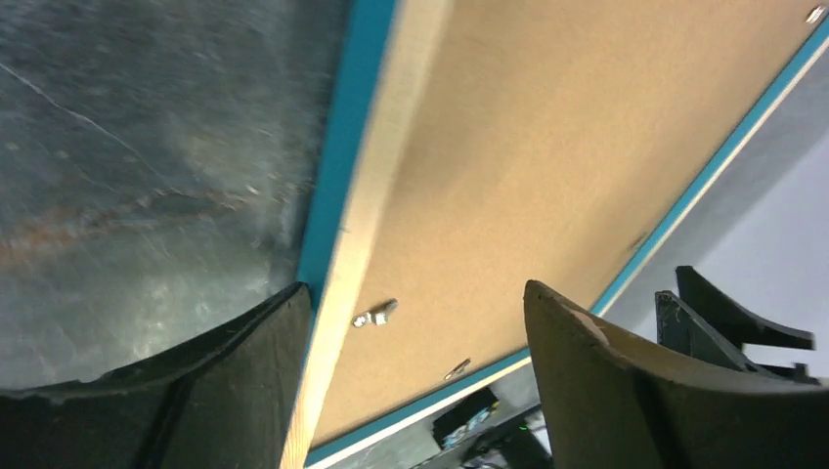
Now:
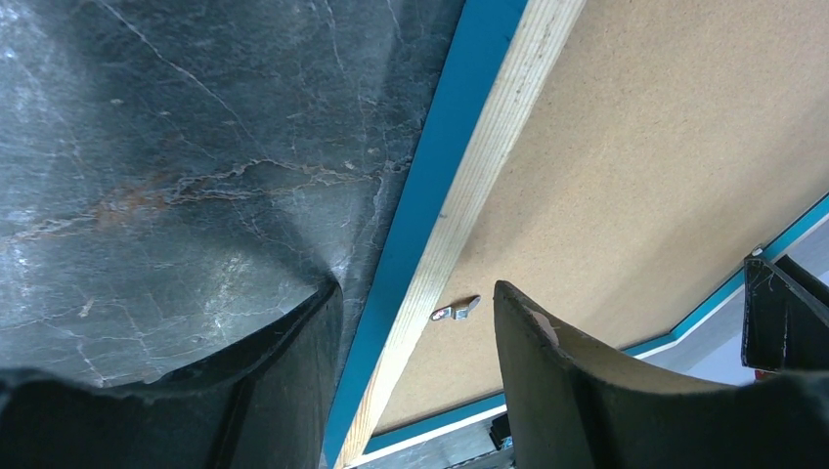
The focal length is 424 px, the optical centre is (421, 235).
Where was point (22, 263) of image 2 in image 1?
out of view
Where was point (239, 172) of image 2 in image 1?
[143, 203]
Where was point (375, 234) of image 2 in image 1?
[287, 251]
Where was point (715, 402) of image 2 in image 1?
on the gripper
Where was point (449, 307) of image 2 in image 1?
[367, 313]
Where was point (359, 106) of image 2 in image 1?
[256, 138]
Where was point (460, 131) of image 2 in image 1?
[351, 154]
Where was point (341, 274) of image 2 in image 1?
[259, 291]
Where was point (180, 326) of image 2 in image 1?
[95, 359]
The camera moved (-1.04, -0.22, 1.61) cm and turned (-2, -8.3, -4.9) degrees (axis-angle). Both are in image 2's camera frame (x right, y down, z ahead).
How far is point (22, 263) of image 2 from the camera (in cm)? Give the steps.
Same point in image 1: out of view, so can't triangulate
Depth ≈ 9.4 cm
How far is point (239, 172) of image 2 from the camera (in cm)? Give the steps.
Same point in image 1: (143, 203)
Lens distortion: small
Without the rotation = (143, 203) rotated by (2, 8.3, 4.9) degrees = (227, 172)
Disparity in x = 227 - 239 = -12 px
Pixels from centre = 227 - 421 = -194 px
Depth = (focal length * move right - pixels from centre * move ahead) / disparity = (424 * (-1.04) - (-194) * 1.61) / (-12) = (-440.96 - (-312.34)) / (-12) = -128.62 / (-12) = 10.7 cm
